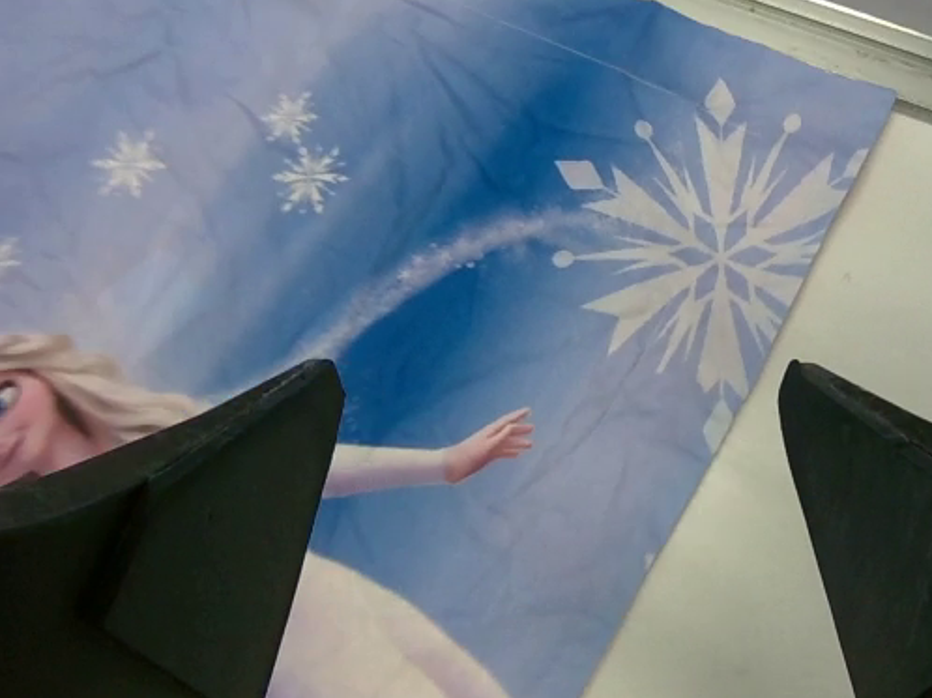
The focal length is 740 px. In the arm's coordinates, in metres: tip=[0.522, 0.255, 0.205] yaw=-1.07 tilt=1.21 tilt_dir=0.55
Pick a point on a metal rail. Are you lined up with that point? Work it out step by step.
Metal rail: pixel (861, 21)
Spot straight below the gripper: (620, 469)
Offset right in the picture ≈ 0.137 m
Offset up in the picture ≈ 0.232 m
Picture right, in the arm's axes = (cos(yaw), sin(yaw)) = (cos(-1.07), sin(-1.07)) = (0.480, -0.877)
Picture up, in the arm's axes = (-sin(yaw), cos(yaw)) = (0.877, 0.480)
Move = offset right * picture right + offset up * picture up = 0.137 * (0.480, -0.877) + 0.232 * (0.877, 0.480) = (0.269, -0.009) m
Target = tip + move = (0.522, 0.255) + (0.269, -0.009) = (0.791, 0.246) m
Distance to move = sqrt(0.269^2 + (-0.009)^2) = 0.269 m
Lined up (within 0.02 m)? 0.269 >= 0.02, so no
